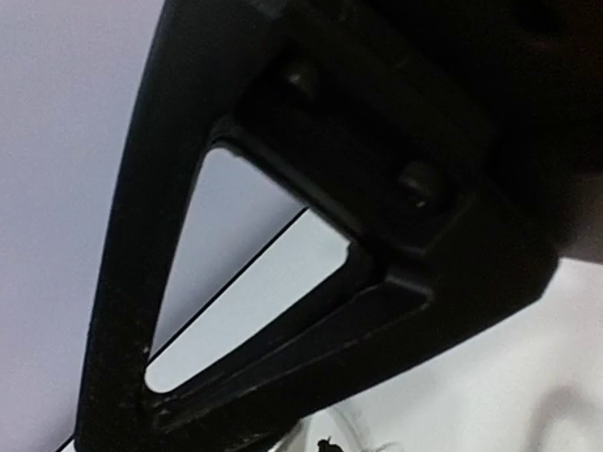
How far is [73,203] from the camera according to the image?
1.786 ft

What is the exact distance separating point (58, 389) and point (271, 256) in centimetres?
38.7

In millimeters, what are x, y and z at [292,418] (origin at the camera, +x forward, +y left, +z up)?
(65, 1, -30)

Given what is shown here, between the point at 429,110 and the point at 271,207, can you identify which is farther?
the point at 271,207

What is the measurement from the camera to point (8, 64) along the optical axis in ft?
1.491

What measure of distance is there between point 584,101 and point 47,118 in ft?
1.958

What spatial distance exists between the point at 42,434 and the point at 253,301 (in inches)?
15.09

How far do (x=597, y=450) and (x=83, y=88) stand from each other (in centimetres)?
68.9

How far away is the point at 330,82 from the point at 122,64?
603 mm

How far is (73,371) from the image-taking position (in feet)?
1.863

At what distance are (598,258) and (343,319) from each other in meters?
0.038

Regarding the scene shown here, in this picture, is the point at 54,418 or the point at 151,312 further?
the point at 54,418

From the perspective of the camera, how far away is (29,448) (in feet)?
1.723

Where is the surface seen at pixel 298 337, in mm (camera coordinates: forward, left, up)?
(69, 0, -18)

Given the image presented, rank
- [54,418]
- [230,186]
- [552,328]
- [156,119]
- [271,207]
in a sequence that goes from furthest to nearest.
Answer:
[271,207] > [230,186] > [54,418] > [552,328] > [156,119]

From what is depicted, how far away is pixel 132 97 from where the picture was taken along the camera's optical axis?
577 millimetres

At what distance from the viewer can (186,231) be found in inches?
26.27

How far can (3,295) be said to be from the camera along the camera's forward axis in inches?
19.32

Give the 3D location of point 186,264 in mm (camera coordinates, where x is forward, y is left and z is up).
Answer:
(675, 177, -60)

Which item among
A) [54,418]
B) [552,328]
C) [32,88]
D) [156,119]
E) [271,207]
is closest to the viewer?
[156,119]

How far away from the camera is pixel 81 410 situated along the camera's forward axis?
2.41 inches

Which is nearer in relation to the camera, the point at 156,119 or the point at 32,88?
the point at 156,119

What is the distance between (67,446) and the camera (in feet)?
1.819
